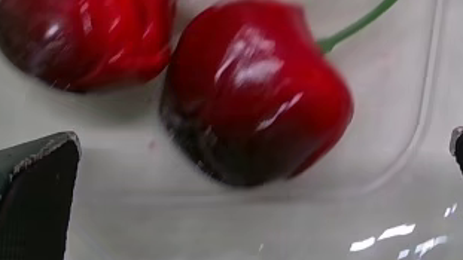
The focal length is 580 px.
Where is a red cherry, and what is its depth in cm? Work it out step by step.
Location: (253, 104)
Edge pixels: (201, 14), (297, 175)
Size in pixels = sqrt((297 - 201)**2 + (175 - 14)**2) = 187 px
Actual size ~ 3.3 cm
Distance from the camera = focal length * actual size / size in pixels = 580 * 3.3 / 187 = 10.2 cm
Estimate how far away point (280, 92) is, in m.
0.096
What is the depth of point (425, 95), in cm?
12.4
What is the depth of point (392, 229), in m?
0.129
